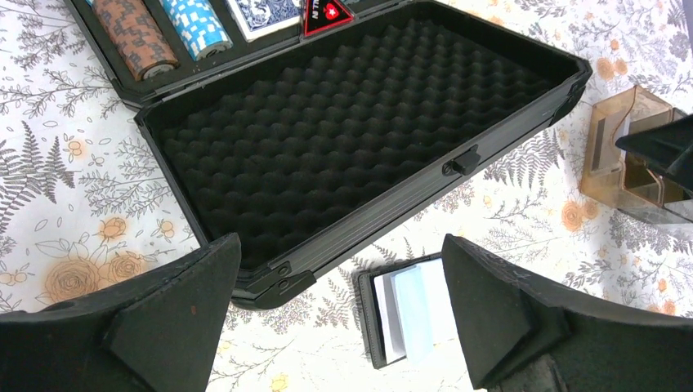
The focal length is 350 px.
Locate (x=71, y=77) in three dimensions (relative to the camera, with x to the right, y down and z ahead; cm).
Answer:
(-26.2, -11.5, 32.8)

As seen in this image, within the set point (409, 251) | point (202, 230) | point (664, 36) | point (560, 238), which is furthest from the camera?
point (664, 36)

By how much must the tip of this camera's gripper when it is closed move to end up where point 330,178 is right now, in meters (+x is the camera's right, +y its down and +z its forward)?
(-0.011, -0.034, 0.105)

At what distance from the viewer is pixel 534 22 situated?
532 millimetres

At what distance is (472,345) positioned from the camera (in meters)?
0.116

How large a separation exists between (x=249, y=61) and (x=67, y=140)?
0.183m

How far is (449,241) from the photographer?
0.142 m

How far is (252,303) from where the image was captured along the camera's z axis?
0.623 feet

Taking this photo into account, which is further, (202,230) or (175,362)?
(202,230)

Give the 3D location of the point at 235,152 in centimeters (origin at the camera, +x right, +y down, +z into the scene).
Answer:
(-9.0, -3.8, 28.1)

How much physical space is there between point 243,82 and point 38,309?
267mm

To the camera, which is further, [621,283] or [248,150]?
[621,283]

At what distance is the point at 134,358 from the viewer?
74 millimetres

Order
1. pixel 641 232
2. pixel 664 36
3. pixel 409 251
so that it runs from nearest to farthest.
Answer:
1. pixel 409 251
2. pixel 641 232
3. pixel 664 36

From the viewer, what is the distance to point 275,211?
24.0cm

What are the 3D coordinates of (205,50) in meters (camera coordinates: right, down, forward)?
(-0.127, -0.133, 0.310)

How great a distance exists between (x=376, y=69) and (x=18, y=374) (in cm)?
34.1

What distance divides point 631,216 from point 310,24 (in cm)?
56.1

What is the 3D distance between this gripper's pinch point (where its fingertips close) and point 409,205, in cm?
9.5

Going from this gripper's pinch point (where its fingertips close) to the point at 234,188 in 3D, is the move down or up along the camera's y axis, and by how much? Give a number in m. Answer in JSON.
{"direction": "up", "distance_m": 0.027}

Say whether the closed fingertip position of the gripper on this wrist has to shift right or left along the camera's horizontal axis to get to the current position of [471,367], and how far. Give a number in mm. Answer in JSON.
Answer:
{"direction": "right", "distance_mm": 43}

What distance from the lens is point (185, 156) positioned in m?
0.277

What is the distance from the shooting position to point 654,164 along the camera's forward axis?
39.0 cm

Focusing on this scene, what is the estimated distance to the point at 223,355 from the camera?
34.2 cm

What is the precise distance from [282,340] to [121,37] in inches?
12.35

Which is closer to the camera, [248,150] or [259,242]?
[259,242]

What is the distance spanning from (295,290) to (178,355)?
116 millimetres
